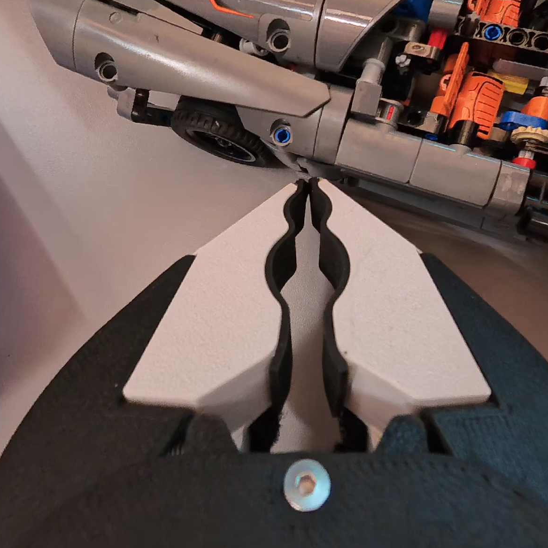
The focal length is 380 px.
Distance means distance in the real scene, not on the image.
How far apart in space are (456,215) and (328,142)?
0.178ft

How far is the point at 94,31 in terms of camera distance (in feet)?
0.390

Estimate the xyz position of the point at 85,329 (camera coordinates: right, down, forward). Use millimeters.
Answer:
(-88, 24, 196)

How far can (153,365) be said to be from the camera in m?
0.074

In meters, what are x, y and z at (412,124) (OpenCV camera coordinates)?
(0.048, -0.052, 0.119)

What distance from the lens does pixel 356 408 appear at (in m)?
0.075

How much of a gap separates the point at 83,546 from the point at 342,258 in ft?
0.226

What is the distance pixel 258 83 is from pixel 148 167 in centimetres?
9.5

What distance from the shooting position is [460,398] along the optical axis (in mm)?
64

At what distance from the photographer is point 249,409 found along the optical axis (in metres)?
0.076

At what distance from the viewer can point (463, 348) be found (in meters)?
0.071

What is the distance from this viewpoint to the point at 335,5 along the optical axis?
0.096 meters

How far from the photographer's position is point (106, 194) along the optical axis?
19.5cm

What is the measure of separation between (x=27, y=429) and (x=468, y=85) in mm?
148

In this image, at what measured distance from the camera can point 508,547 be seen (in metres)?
0.046

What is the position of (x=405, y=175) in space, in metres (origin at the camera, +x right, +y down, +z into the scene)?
(0.041, -0.031, 0.110)
